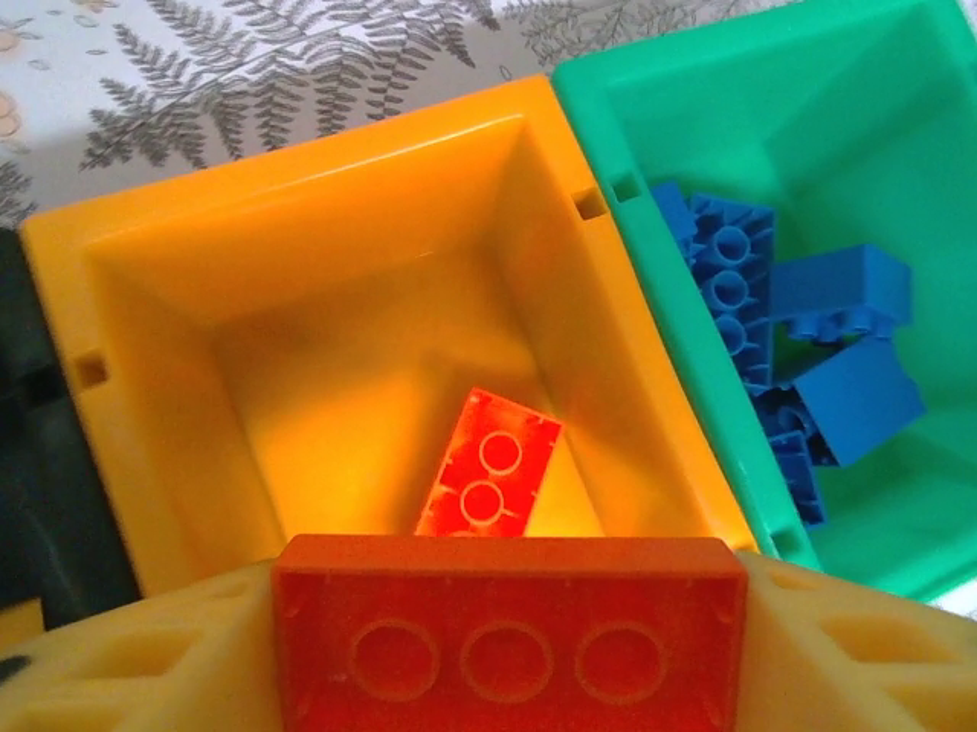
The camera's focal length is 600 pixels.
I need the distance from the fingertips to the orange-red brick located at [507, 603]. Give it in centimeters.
2.0cm
